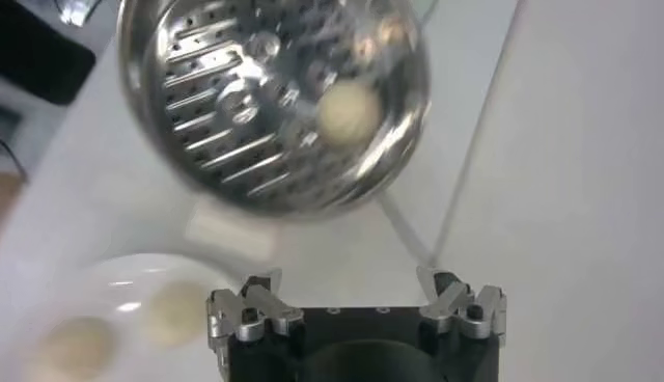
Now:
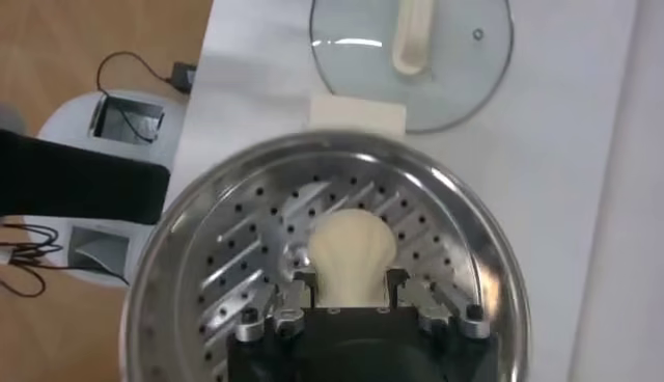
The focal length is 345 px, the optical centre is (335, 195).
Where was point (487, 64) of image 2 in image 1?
[425, 17]
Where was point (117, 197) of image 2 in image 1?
[26, 44]
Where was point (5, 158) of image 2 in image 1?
out of view
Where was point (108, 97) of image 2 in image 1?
out of view
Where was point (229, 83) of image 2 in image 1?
out of view
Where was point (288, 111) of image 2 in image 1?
out of view
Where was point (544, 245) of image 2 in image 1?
[431, 157]
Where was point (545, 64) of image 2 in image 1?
[461, 34]
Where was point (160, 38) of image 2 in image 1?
out of view
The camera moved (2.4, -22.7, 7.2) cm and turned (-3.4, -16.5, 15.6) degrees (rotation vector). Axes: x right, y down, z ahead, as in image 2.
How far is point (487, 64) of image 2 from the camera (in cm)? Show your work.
Same point in image 1: (425, 17)
Lens distortion: small
With the camera's turn undone = (425, 17) rotated by (3.4, 16.5, -15.6) degrees = (482, -66)
Disparity in y = -66 - 64 = -130 px
Pixels from centre = -66 - 195 = -261 px
Depth = (focal length * move down - pixels from centre * move ahead) / disparity = (345 * (-22.7) - (-261) * 7.2) / (-130) = (-7831.5 - (-1879.2)) / (-130) = -5952.3 / (-130) = 45.8 cm
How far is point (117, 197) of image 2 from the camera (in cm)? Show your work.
Same point in image 1: (26, 44)
Lens distortion: small
With the camera's turn undone = (26, 44) rotated by (3.4, 16.5, -15.6) degrees = (143, 113)
Disparity in y = 113 - 197 = -84 px
Pixels from centre = 113 - 195 = -82 px
Depth = (focal length * move down - pixels from centre * move ahead) / disparity = (345 * (-22.7) - (-82) * 7.2) / (-84) = (-7831.5 - (-590.4)) / (-84) = -7241.1 / (-84) = 86.2 cm
